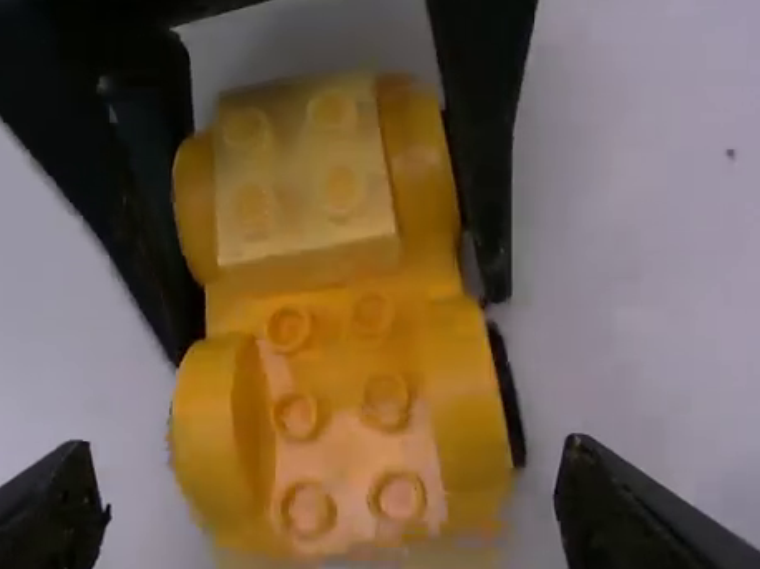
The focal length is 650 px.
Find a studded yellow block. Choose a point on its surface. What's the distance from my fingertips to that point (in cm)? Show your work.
Where the fingertips would meet: pixel (328, 475), depth ~ 9.5 cm
Studded yellow block: pixel (339, 423), depth ~ 11.6 cm
Forward = object depth - fingertip depth = 11.6 - 9.5 = 2.1 cm
Right of the fingertips ~ 0.2 cm
Down from the fingertips ~ -0.1 cm
Straight-line distance = sqrt(forward**2 + right**2 + down**2) = sqrt(2.1**2 + 0.2**2 + (-0.1)**2) = 2.1 cm
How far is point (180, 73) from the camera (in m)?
0.150
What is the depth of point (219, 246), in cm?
12.1
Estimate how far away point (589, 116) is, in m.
0.152
